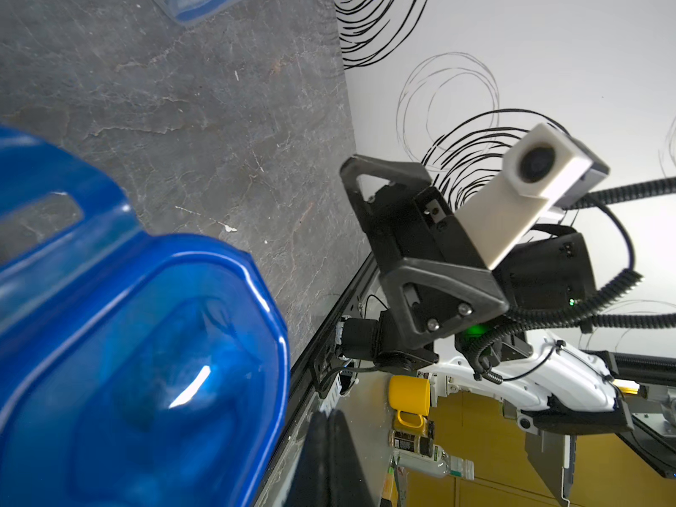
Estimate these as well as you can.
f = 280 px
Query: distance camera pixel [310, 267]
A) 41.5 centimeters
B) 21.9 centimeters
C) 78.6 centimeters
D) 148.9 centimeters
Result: A) 41.5 centimeters
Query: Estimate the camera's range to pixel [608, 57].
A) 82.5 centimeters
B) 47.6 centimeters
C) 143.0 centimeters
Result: B) 47.6 centimeters
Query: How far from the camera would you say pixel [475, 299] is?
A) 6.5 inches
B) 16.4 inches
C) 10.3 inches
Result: A) 6.5 inches
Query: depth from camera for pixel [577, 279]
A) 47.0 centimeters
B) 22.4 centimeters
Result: B) 22.4 centimeters
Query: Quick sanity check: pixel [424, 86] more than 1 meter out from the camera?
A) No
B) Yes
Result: A) No
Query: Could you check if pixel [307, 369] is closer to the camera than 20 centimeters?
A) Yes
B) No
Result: B) No
